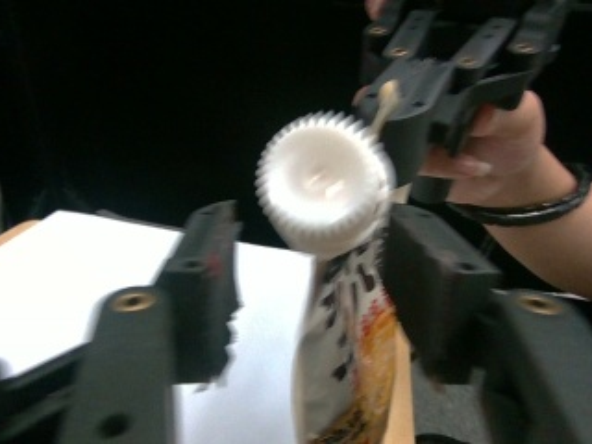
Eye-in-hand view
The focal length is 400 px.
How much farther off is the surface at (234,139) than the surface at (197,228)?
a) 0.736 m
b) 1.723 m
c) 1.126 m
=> c) 1.126 m
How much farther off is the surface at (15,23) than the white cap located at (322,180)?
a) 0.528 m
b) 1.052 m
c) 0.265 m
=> b) 1.052 m
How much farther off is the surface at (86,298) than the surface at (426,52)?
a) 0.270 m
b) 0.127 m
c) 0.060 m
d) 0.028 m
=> a) 0.270 m
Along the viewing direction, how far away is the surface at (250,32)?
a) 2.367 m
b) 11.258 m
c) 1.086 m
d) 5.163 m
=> c) 1.086 m
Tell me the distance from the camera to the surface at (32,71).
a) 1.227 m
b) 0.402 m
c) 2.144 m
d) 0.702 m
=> a) 1.227 m
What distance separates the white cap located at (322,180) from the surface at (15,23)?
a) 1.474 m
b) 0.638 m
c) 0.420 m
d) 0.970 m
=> a) 1.474 m
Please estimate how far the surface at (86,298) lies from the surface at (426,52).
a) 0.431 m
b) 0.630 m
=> a) 0.431 m
